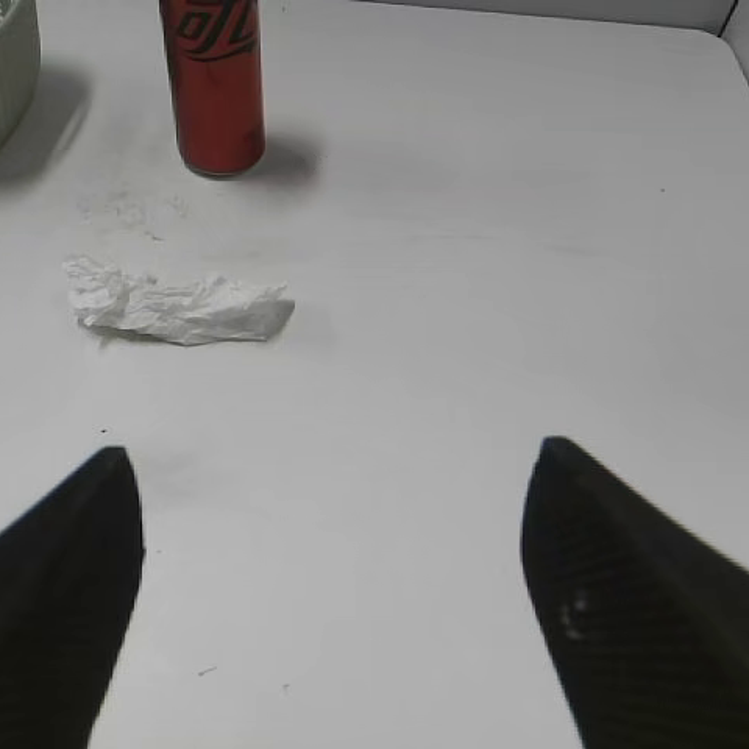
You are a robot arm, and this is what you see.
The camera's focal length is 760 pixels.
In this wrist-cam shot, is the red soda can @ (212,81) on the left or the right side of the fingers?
Left

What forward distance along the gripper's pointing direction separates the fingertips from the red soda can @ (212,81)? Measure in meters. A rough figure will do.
0.35 m

